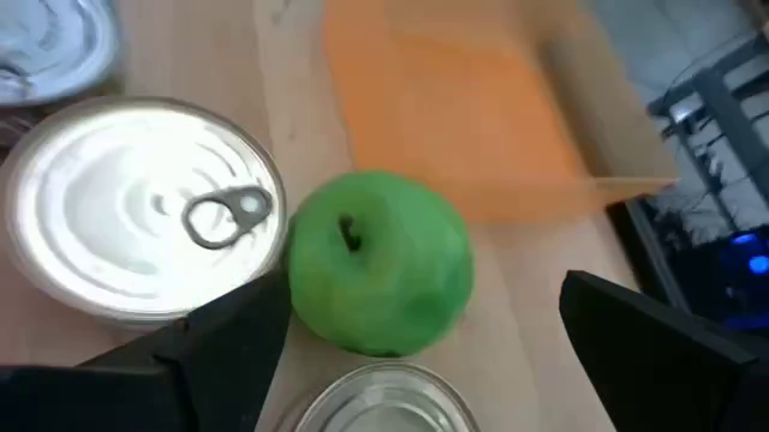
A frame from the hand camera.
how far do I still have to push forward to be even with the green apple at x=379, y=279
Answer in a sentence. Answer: The axial distance from the jaws to the green apple at x=379, y=279 is 0.9 in.
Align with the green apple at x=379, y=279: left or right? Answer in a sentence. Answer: To line up with the green apple at x=379, y=279, the gripper must shift left.
